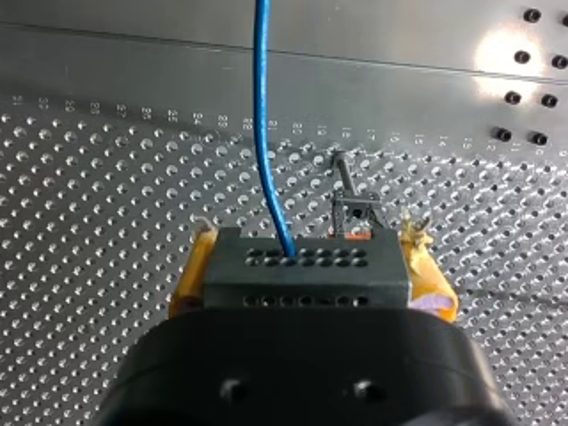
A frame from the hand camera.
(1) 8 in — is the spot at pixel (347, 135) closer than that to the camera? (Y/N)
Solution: N
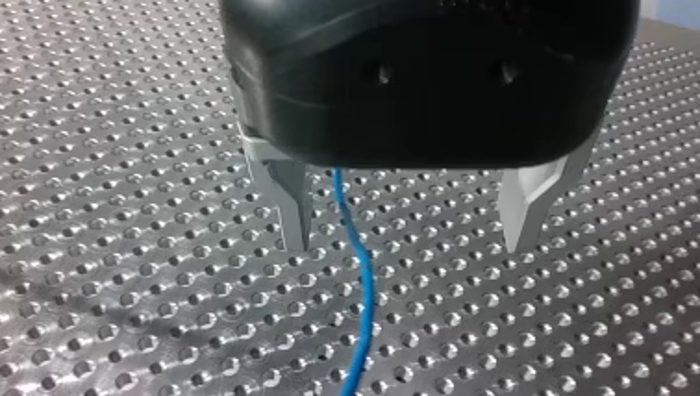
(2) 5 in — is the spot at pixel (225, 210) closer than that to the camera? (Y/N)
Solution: N
